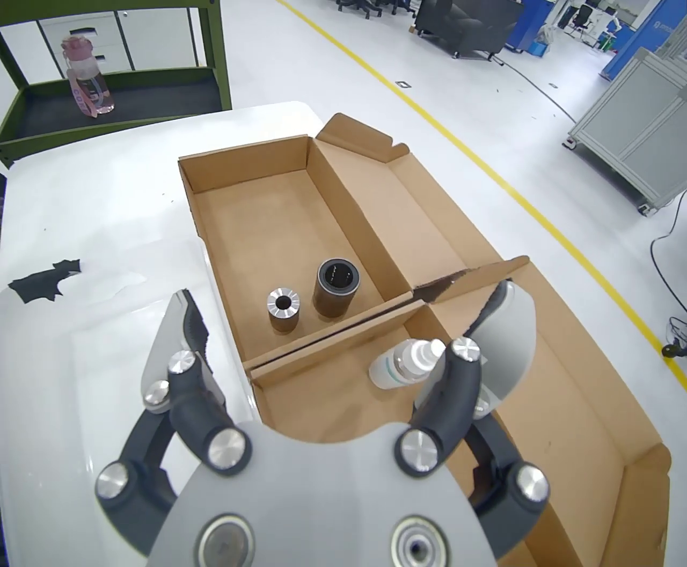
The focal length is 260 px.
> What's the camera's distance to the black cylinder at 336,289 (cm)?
28.7 cm.
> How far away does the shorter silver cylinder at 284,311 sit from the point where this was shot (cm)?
29.1 cm.
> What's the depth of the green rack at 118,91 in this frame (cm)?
83.9 cm.
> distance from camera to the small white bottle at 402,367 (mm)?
233 mm.
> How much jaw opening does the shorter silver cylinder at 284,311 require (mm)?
35 mm.
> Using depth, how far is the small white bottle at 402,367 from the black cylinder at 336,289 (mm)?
106 mm.
